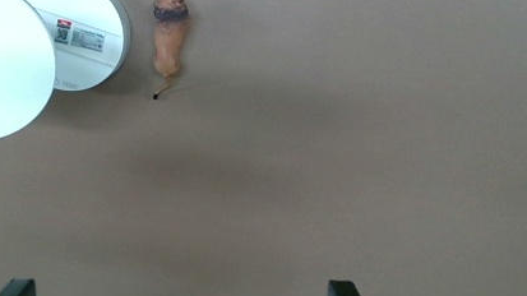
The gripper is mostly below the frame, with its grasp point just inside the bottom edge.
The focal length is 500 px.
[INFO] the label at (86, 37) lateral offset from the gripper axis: Left 125 millimeters
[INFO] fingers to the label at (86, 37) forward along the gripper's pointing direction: 366 millimeters
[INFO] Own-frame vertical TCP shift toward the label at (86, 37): Up
